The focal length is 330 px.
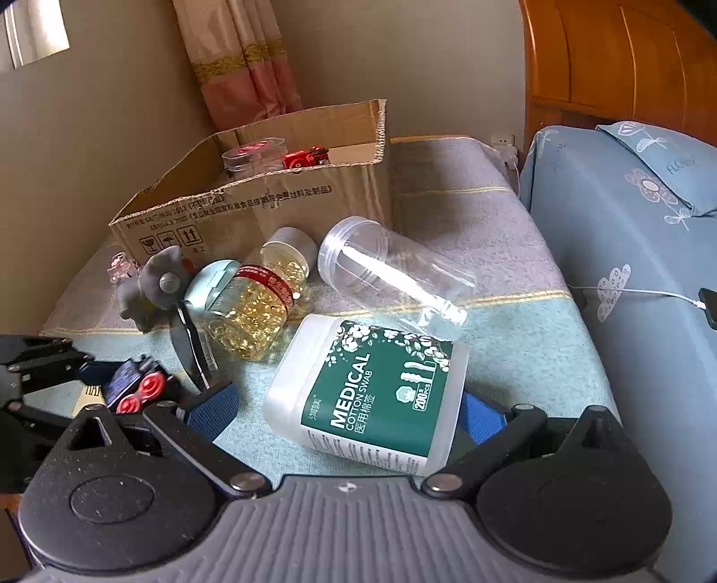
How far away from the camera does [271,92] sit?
66.9 cm

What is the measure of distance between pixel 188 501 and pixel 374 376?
2.99 inches

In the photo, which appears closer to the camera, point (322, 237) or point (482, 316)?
point (482, 316)

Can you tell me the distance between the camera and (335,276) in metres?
0.208

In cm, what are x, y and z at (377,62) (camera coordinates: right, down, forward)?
(9.6, -75.1, 81.6)

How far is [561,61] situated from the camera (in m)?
0.562

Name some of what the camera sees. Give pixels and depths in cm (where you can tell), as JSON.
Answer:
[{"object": "blue-covered bed", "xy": [628, 251], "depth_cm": 39.7}, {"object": "red toy", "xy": [309, 157], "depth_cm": 31.3}, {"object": "green label", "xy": [372, 395], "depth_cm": 10.9}, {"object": "clear plastic bottle", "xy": [386, 274]}, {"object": "cardboard box", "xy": [251, 202], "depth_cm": 22.7}, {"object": "grey elephant toy", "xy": [155, 287], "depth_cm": 22.9}]

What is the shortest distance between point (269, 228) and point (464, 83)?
960mm

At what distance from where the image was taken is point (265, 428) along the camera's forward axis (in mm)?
173

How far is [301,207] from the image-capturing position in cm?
22.9

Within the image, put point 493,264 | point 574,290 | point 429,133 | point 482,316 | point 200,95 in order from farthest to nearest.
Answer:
point 429,133, point 200,95, point 574,290, point 493,264, point 482,316

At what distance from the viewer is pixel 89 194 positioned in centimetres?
42.1

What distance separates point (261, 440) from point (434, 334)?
0.117 m

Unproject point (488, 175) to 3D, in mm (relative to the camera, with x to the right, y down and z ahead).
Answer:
(157, -147, 323)

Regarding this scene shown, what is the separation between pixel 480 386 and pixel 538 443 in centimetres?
9.6

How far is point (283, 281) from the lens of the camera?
0.680 feet

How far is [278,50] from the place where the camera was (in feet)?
2.148

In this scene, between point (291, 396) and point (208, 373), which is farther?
point (208, 373)
